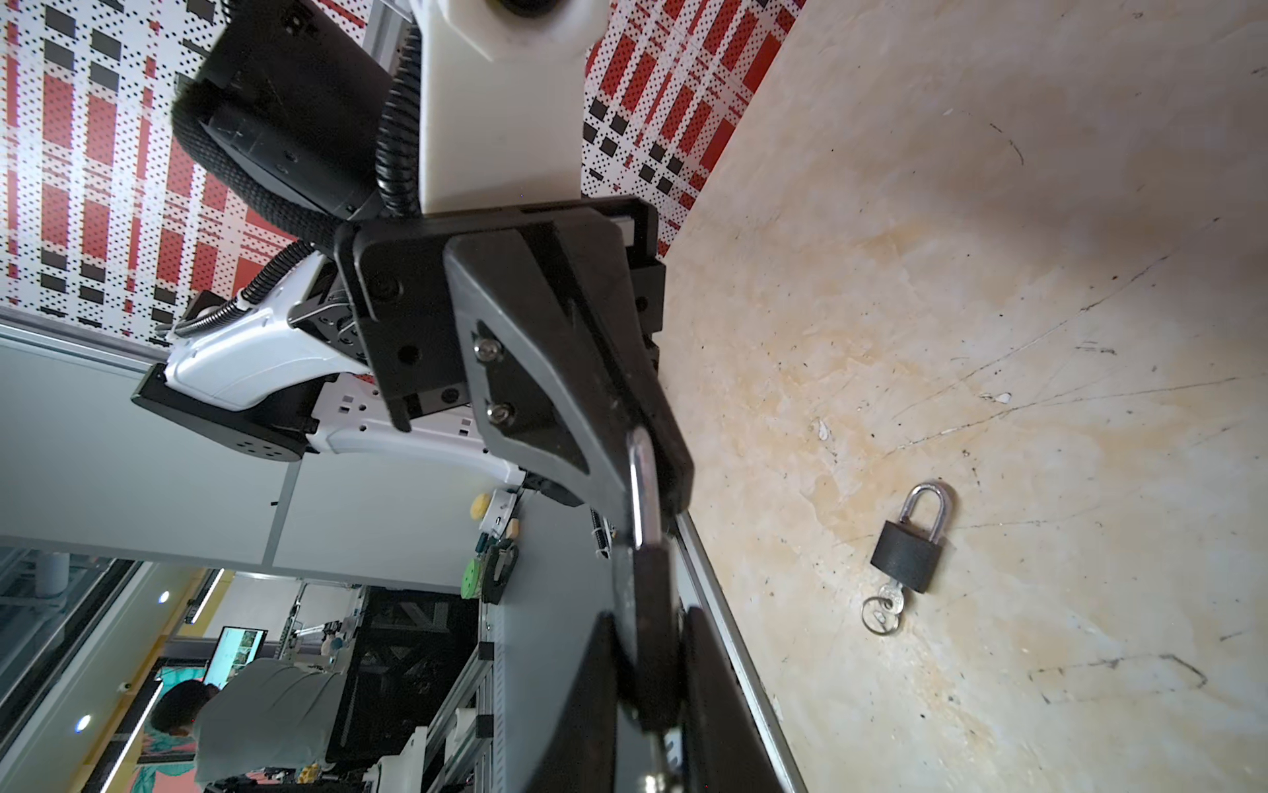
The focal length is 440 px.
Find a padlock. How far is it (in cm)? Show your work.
Pixel: (905, 557)
Opposite edges: (896, 580), (934, 482)
Apparent span = √((934 - 896)² + (580 - 482)²) = 105 px
True span ≈ 6.0 cm
Distance from the camera = focal length × true span / apparent span = 440 × 6.0 / 105 = 25.1 cm
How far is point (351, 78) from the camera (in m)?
0.157
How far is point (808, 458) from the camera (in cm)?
35.6
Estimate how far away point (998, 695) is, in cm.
22.0
